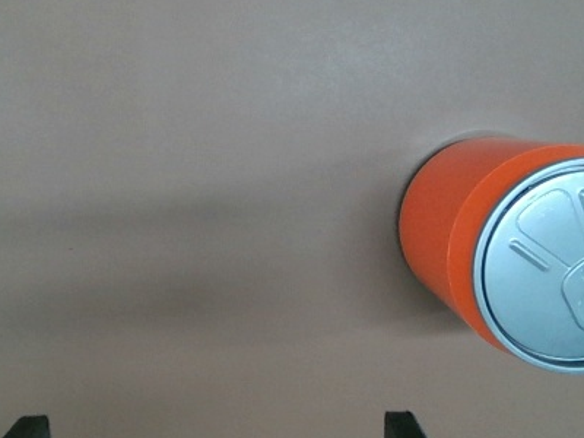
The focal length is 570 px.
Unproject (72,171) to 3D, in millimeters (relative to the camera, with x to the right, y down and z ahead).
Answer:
(-240, -52, 601)

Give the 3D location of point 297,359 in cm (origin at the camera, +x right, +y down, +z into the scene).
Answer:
(0.5, 16.2, 65.1)

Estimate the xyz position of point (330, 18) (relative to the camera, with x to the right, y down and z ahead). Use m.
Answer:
(0.039, -0.208, 0.586)

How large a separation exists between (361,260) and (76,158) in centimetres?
33.1

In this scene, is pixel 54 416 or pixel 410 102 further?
pixel 54 416

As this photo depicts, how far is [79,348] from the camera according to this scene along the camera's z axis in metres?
0.636

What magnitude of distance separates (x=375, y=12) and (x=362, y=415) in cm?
45.0

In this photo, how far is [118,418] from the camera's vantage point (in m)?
0.654

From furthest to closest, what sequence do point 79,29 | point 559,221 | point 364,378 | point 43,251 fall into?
point 364,378, point 43,251, point 79,29, point 559,221

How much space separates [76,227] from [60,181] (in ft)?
0.173

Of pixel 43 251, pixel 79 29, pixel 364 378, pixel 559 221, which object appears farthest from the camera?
pixel 364 378

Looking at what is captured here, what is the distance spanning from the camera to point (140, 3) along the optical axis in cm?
57.4

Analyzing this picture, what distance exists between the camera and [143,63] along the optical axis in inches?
23.03

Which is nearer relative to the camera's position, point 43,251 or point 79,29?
point 79,29

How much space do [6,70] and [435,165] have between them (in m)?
0.459

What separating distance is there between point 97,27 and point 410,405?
54.7cm

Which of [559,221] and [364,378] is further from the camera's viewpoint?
[364,378]

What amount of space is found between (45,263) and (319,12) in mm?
404

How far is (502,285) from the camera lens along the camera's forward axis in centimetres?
43.3

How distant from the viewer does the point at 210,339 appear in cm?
64.2

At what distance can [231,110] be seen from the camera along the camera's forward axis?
1.962 feet

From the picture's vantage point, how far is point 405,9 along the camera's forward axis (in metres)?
0.588

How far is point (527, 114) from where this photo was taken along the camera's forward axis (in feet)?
2.013
